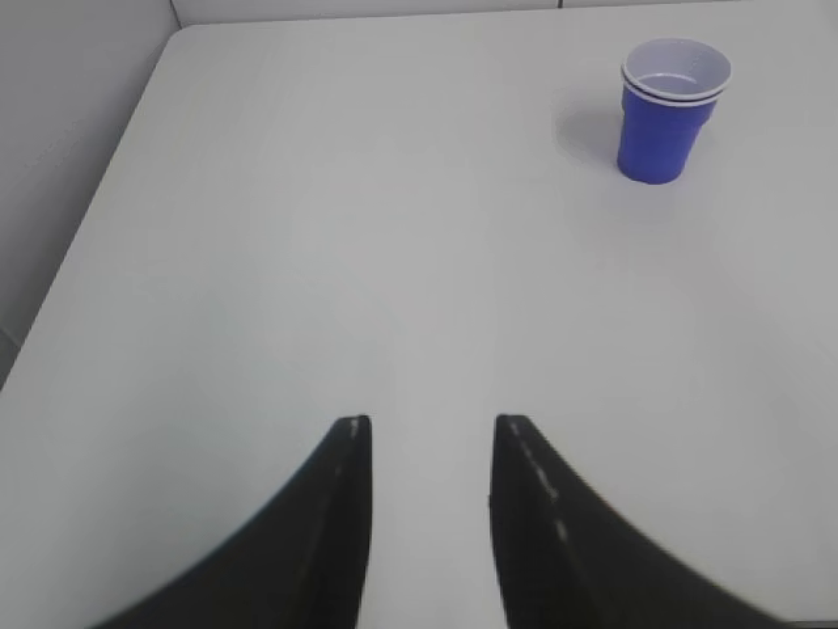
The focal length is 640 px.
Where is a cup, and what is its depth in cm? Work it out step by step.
Location: (676, 79)
Edge pixels: (624, 88), (700, 128)
Span in pixels = √((700 - 624)² + (128 - 88)²) = 86 px
Actual span ≈ 6.0 cm
Distance from the camera = focal length · actual span / span in pixels = 640 · 6.0 / 86 = 44.7 cm
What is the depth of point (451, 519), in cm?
34.5
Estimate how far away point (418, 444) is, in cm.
37.3
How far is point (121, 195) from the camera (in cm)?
52.1
